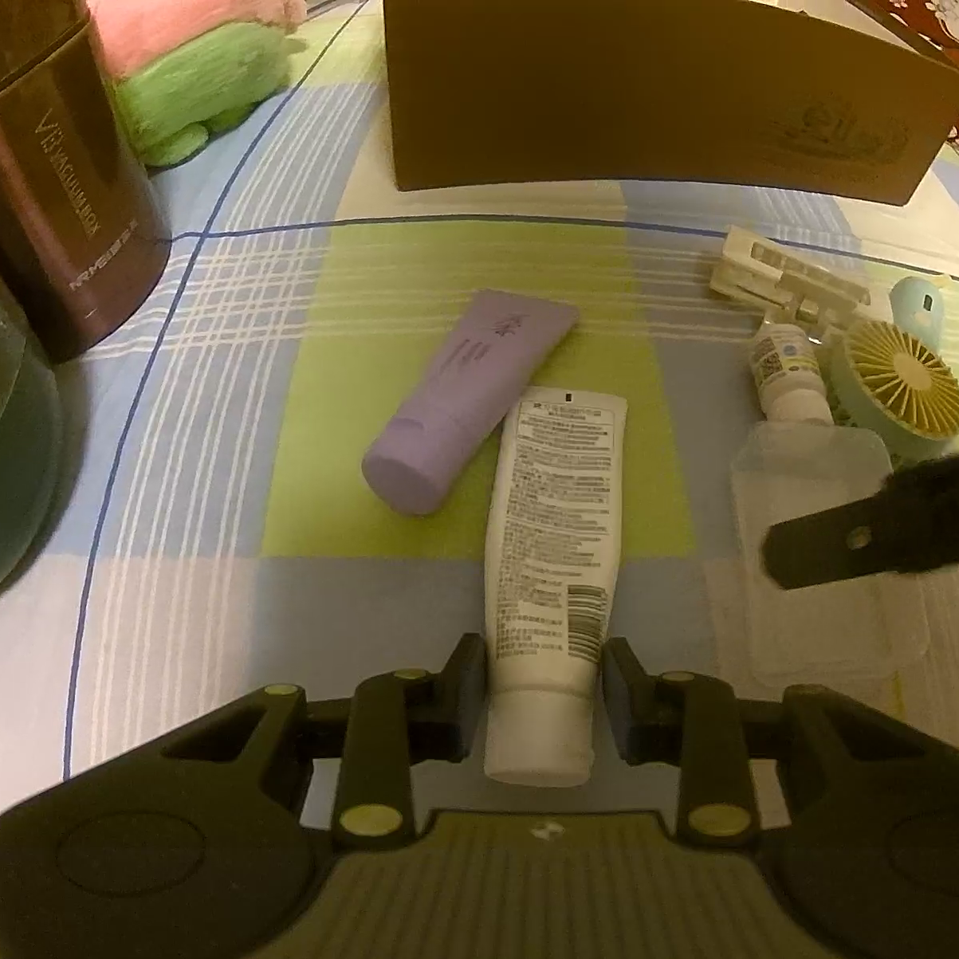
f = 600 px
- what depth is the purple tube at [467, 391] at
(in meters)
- Approx. 0.195 m.
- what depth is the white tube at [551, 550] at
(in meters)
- Approx. 0.168 m.
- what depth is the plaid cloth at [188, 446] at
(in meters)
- Approx. 0.197 m.
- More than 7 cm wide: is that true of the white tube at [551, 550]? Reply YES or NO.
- NO.
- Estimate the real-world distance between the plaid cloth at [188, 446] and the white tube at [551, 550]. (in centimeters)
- Approx. 14.5 cm.
